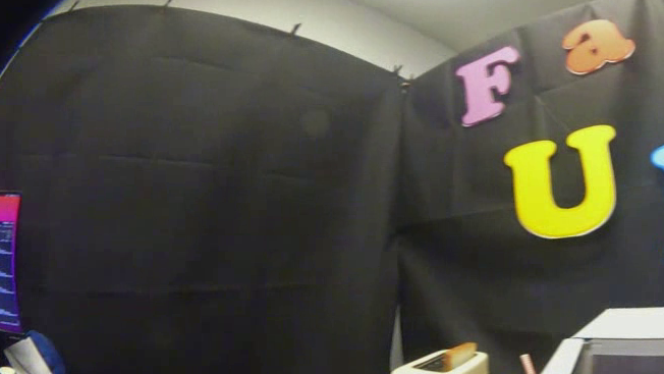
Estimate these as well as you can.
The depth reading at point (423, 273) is 0.967m.
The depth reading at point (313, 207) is 1.021m.
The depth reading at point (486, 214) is 0.824m.
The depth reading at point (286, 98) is 1.099m.
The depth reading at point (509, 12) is 1.929m.
